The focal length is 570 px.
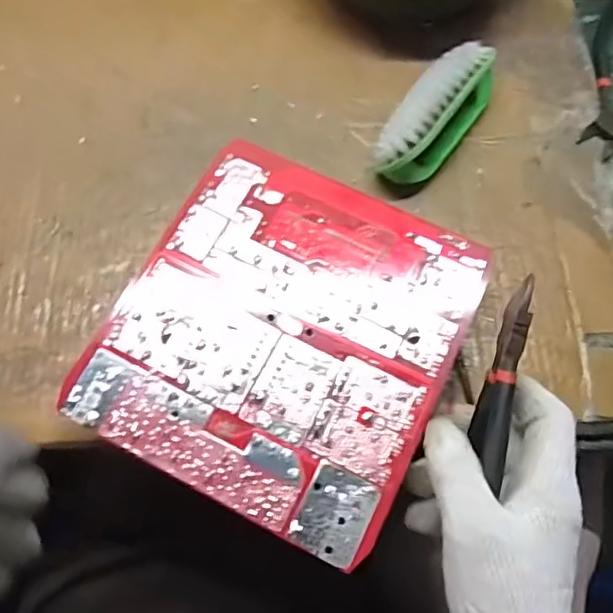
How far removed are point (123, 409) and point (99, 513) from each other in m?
0.213

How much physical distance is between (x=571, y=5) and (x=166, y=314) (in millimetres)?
413

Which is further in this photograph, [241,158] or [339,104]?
[339,104]

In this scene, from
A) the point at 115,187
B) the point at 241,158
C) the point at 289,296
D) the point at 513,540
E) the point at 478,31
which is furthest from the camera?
the point at 478,31

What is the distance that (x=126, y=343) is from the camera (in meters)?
0.326

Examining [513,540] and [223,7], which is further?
[223,7]

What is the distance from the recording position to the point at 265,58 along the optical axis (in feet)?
1.463

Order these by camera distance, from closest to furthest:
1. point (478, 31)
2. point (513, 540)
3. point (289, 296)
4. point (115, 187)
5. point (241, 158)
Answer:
point (513, 540)
point (289, 296)
point (241, 158)
point (115, 187)
point (478, 31)

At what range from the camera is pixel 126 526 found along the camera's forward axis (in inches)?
19.03

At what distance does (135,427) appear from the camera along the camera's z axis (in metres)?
0.311

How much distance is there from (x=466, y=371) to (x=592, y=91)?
0.249 meters

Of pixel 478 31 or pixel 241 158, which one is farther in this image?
pixel 478 31

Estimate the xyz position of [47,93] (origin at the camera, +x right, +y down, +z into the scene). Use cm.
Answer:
(-19.2, -15.7, 42.6)

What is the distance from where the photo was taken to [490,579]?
0.254 meters

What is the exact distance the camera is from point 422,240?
34.6 cm

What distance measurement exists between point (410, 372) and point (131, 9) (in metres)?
0.366

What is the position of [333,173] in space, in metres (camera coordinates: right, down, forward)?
(0.019, -0.097, 0.413)

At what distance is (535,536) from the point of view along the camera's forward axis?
0.260 m

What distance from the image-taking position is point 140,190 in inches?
15.97

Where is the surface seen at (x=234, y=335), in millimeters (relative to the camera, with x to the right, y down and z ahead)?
(-41, 16, 327)

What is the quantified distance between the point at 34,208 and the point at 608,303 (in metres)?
0.396

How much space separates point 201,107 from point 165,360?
21.0 cm

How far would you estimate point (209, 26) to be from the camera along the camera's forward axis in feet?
1.490
